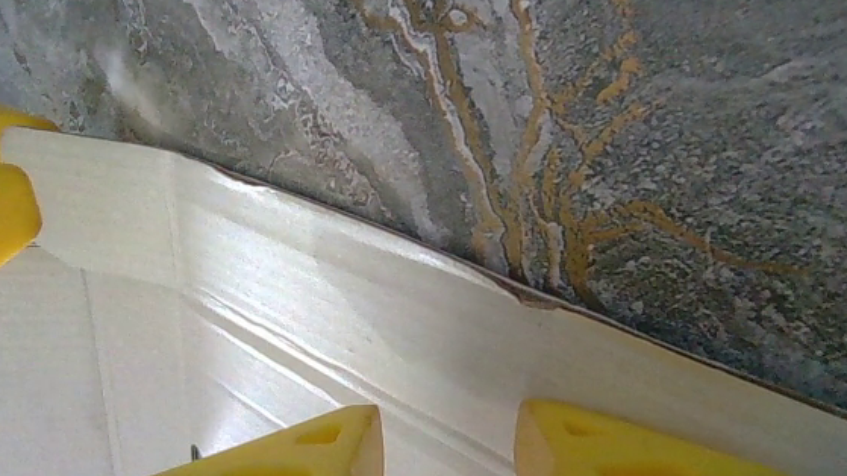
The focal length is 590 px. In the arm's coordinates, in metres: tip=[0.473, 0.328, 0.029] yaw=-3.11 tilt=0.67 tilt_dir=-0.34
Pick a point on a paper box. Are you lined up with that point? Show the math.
Paper box: pixel (340, 297)
Spot straight below the gripper: (485, 405)
Offset right in the picture ≈ -0.033 m
Offset up in the picture ≈ 0.013 m
Picture right, in the arm's axes = (cos(yaw), sin(yaw)) = (cos(-3.11), sin(-3.11)) = (-1.000, -0.032)
Picture up, in the arm's axes = (-sin(yaw), cos(yaw)) = (0.032, -1.000)
Move = offset right · picture right + offset up · picture up = -0.033 · (-1.000, -0.032) + 0.013 · (0.032, -1.000) = (0.033, -0.012) m
Goal = tip + move = (0.473, 0.328) + (0.033, -0.012) = (0.506, 0.316) m
Distance to move = √(0.033² + (-0.012)²) = 0.035 m
Lined up (within 0.02 m)? 0.035 ≥ 0.02, so no
